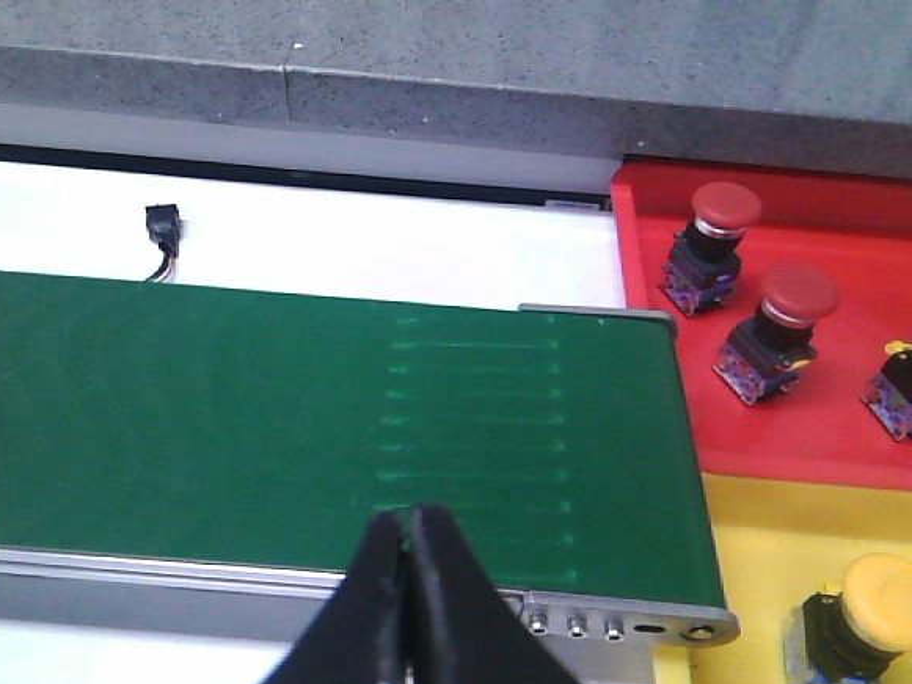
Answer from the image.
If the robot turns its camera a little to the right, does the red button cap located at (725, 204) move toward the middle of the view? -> Yes.
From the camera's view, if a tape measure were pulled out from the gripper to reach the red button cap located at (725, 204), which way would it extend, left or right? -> Right.
